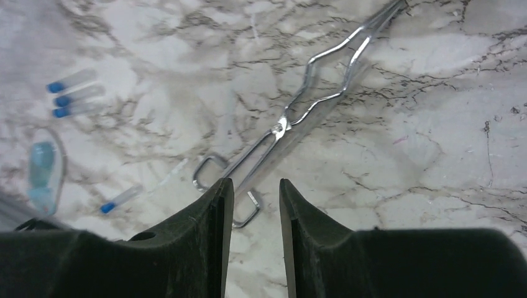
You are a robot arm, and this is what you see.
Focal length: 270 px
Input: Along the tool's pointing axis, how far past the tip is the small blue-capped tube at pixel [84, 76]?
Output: Roughly 19.3 cm ahead of the tips.
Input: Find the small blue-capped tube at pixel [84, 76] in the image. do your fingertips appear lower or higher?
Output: The fingertips are lower in the image.
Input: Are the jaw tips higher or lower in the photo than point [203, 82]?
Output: The jaw tips are lower in the photo.
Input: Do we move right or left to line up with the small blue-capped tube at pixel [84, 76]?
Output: For the small blue-capped tube at pixel [84, 76], it's left.
